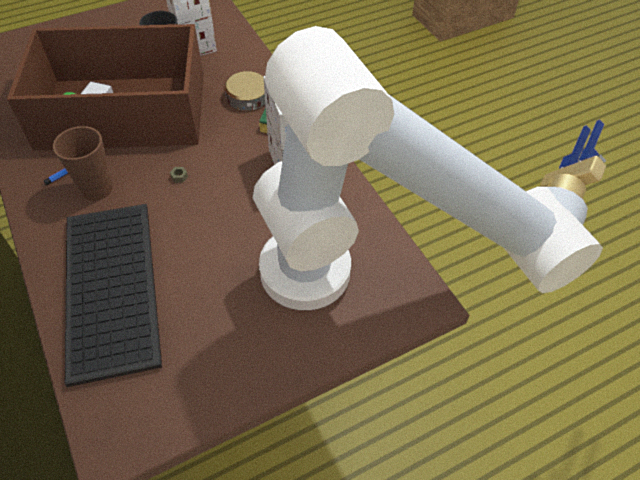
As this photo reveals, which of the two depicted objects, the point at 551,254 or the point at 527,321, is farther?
the point at 527,321

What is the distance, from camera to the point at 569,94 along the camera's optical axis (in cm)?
241.4

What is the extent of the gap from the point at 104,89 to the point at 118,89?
67 mm

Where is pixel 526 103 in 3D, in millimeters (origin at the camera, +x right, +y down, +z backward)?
(809, -535, -2378)

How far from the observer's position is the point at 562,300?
6.040 feet

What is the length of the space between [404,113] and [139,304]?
0.482 m

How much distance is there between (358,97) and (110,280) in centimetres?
50.9

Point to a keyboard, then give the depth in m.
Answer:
(110, 296), 0.910 m

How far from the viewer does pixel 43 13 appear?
2.697 meters

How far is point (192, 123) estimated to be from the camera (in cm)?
108.2

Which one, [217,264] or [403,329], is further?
[217,264]

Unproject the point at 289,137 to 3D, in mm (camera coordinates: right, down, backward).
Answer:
(-36, -121, -717)

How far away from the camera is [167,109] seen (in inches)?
41.45

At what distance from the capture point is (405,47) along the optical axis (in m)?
2.583

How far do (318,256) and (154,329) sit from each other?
0.266 meters

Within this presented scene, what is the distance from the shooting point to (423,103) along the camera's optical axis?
2.370 meters

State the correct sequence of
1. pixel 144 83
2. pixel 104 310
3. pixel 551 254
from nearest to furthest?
pixel 551 254
pixel 104 310
pixel 144 83

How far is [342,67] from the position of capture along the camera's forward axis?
2.104 feet
